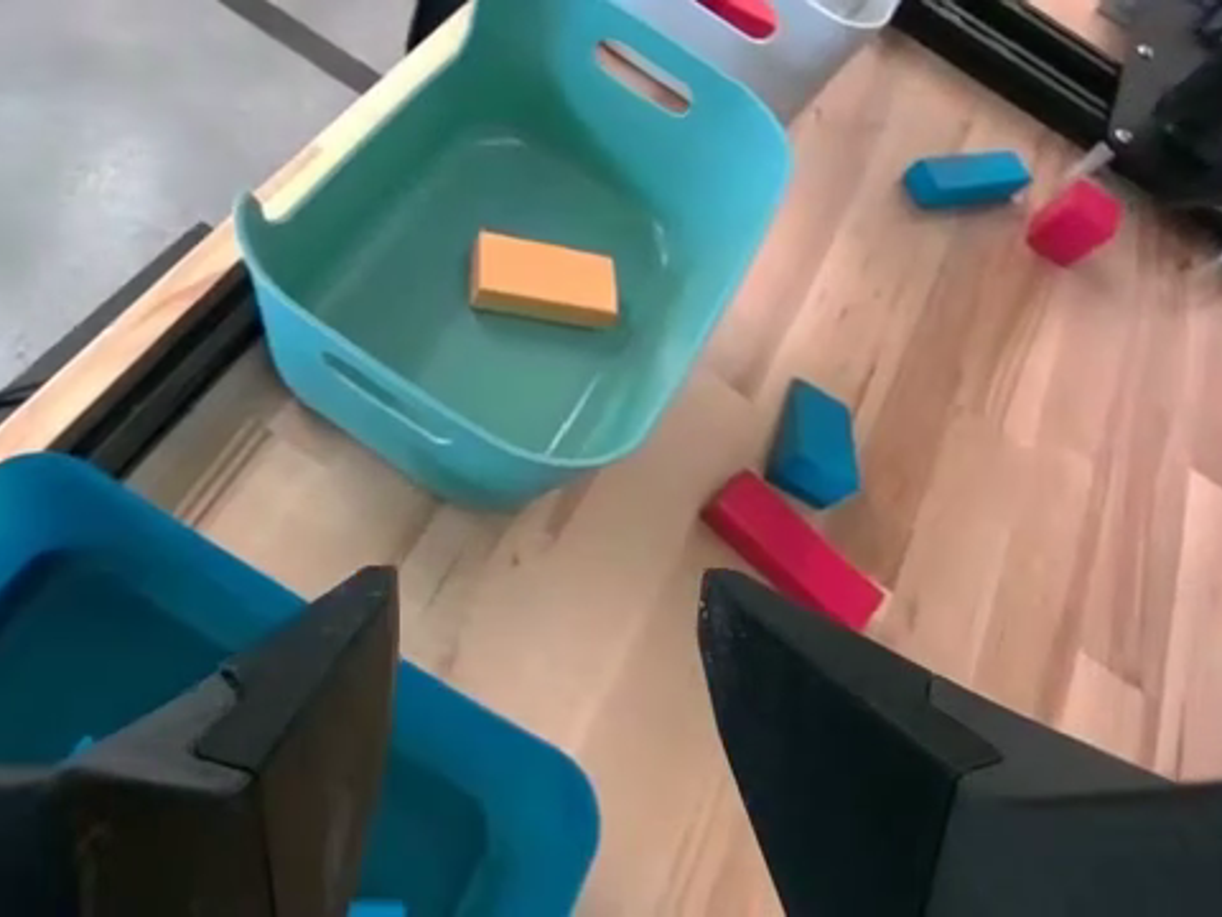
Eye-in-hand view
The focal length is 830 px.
Q1. If the orange block at <548, 276> tows the red bar at <790, 546> behind it, which way is the pair heading in the image, right or left?
A1. left

Q2. Which one, the blue cube at <815, 444> or the orange block at <548, 276>, is not the leftmost of the two?
A2. the blue cube

Q3. Trimming the image upward from its lower edge, which of the red bar at <790, 546> or the orange block at <548, 276> is the last to be trimmed off?
A3. the orange block

Q4. Tearing strips off a print of this image starting at its bottom, which of the blue cube at <815, 444> or the orange block at <548, 276> is torn away first?
A4. the blue cube

